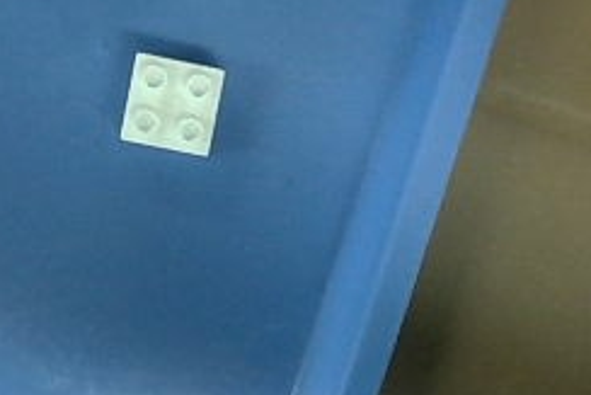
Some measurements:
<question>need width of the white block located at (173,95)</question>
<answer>3.3 cm</answer>
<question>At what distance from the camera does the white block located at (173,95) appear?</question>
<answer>40.5 cm</answer>
